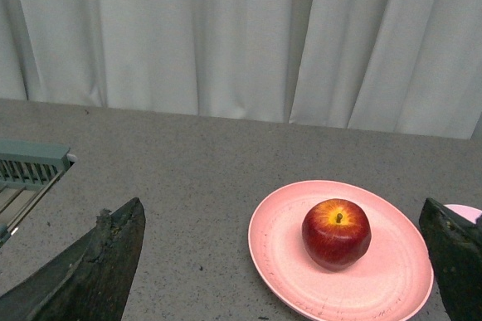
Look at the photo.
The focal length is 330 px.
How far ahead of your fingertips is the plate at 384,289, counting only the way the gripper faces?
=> 0.17 meters
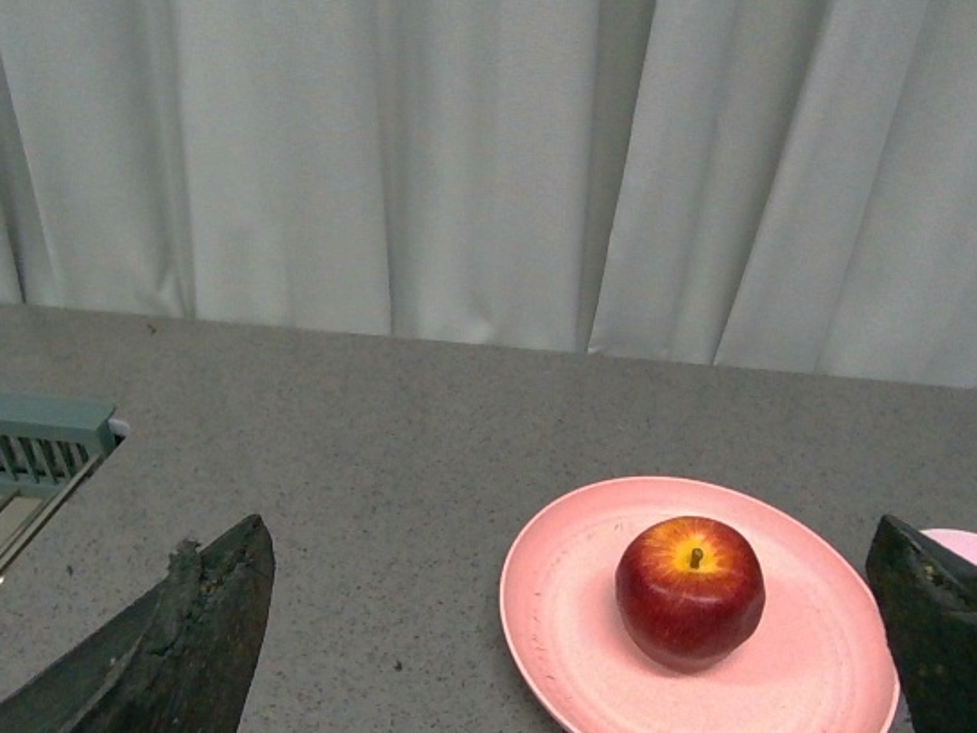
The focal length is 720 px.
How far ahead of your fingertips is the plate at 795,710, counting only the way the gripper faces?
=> 0.18 meters
